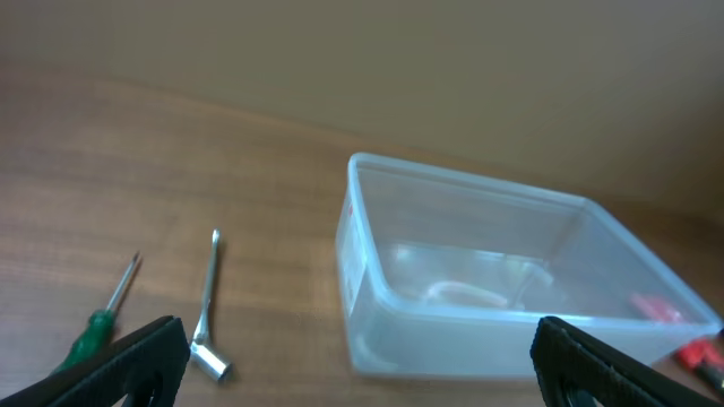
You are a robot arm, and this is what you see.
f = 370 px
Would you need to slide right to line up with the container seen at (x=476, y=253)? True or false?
true

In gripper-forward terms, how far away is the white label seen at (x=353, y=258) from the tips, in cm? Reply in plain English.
Looking down the gripper's axis, the fingertips are behind the white label seen at (x=353, y=258) by 18.2 cm.

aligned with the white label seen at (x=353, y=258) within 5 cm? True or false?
false

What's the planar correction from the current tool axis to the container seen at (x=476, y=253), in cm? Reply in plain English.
Aligning the claw with the container seen at (x=476, y=253) in gripper coordinates takes 14.1 cm to the right and 18.3 cm down.

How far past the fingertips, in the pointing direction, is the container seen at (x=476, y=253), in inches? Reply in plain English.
The gripper's remaining advance to be level with the container seen at (x=476, y=253) is 12.3 in.

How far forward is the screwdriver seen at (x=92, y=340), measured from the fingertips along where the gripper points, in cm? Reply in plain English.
Projected onto the approach axis, the distance from the fingertips to the screwdriver seen at (x=92, y=340) comes to 10.1 cm.

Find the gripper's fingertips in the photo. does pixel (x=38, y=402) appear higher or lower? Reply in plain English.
Pixel (x=38, y=402) is lower in the photo.

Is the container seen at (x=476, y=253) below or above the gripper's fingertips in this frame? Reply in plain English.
In the frame, the container seen at (x=476, y=253) is above the gripper's fingertips.

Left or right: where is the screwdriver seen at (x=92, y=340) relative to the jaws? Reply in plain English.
In the photo, the screwdriver seen at (x=92, y=340) is found to the left of the gripper.

